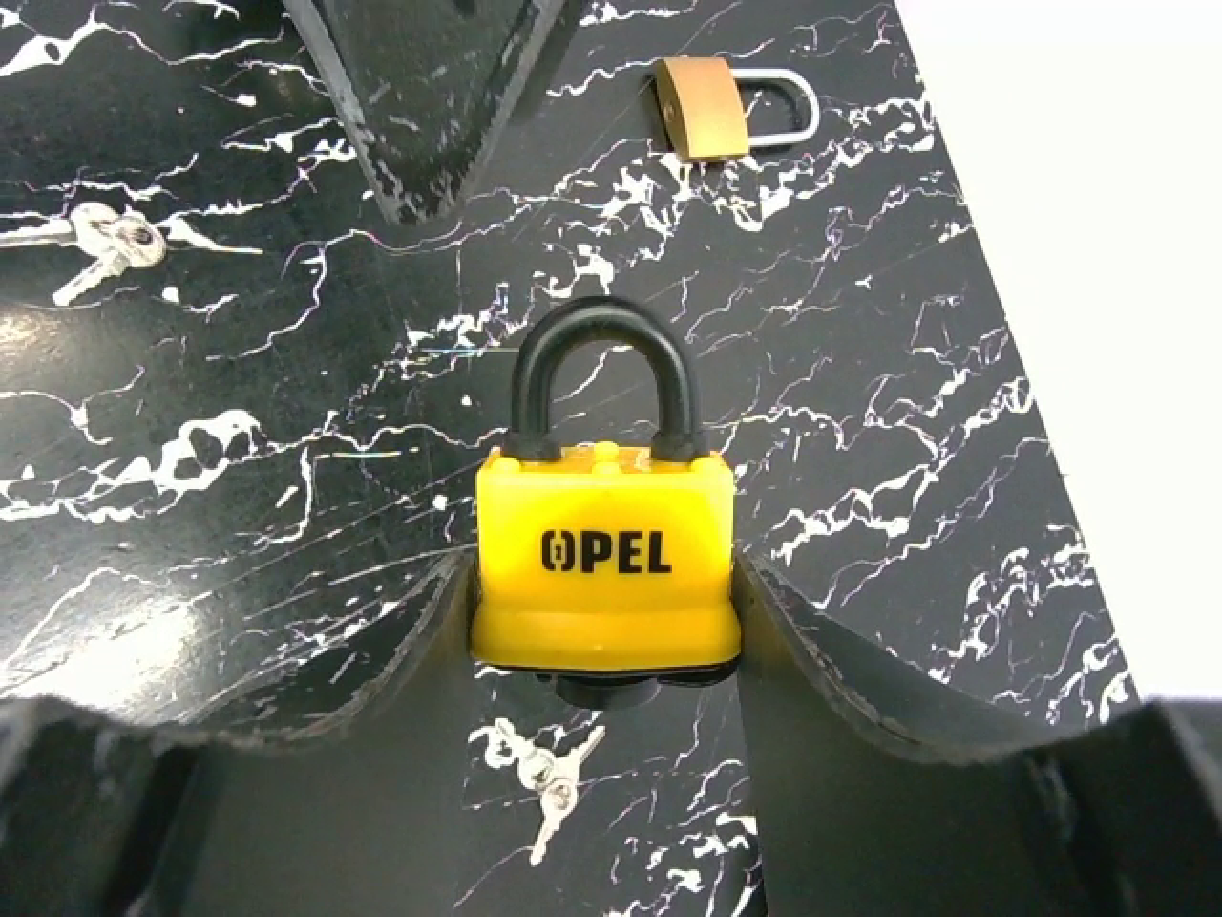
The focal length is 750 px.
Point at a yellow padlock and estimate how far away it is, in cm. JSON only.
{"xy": [604, 535], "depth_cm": 12.5}
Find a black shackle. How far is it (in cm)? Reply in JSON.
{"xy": [587, 319], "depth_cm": 12.6}
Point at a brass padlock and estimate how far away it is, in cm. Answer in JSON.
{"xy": [697, 86], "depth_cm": 41.0}
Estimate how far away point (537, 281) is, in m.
0.373
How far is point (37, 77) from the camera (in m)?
0.278
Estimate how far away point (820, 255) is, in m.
0.469
